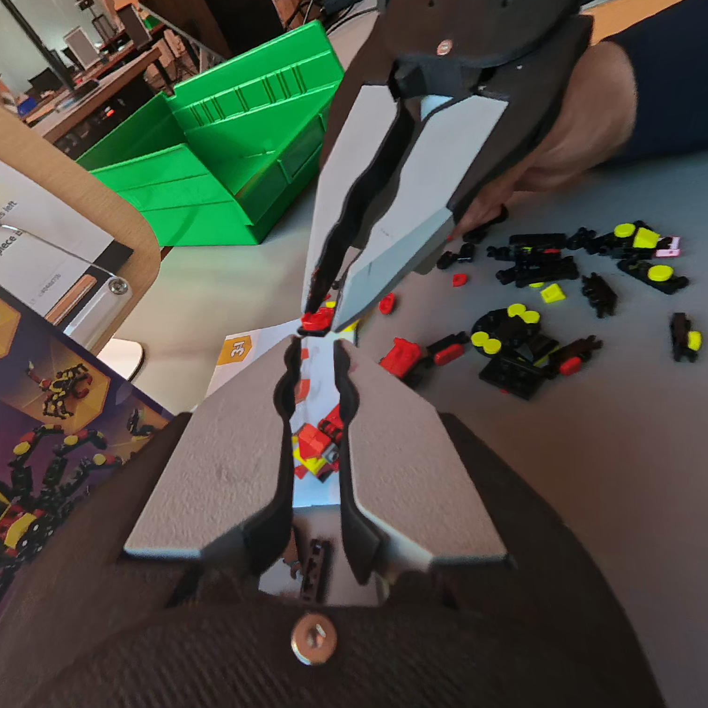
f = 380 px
**Depth estimate for the green bin at [220, 160], please.**
55.4 cm

**Depth estimate for the spot at [179, 277], please.**
37.8 cm

**Let me know the depth of the spot at [575, 246].**
22.4 cm

**Give the depth of the spot at [326, 529] relative to the camera.**
16.7 cm

**Give me the depth of the spot at [699, 87].**
20.6 cm

